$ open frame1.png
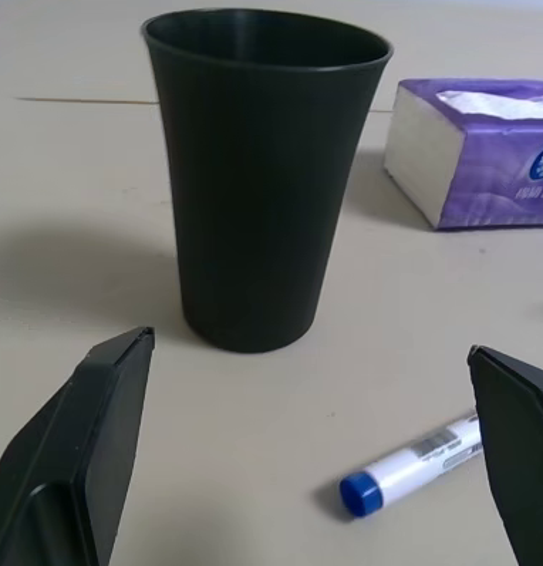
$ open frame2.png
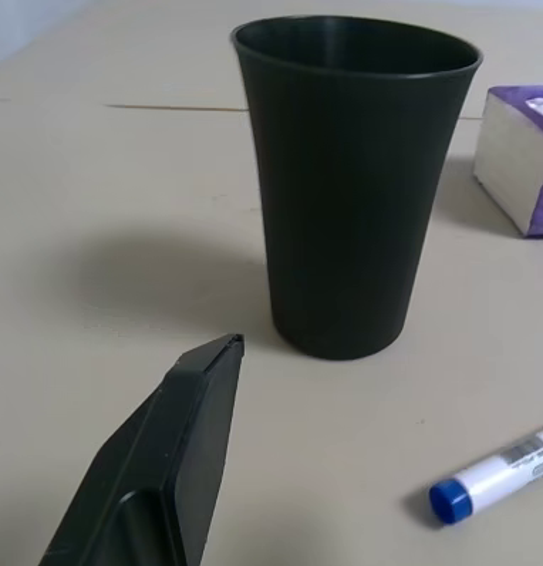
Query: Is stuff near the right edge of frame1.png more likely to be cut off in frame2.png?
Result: yes
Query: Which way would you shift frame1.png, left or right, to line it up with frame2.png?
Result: right
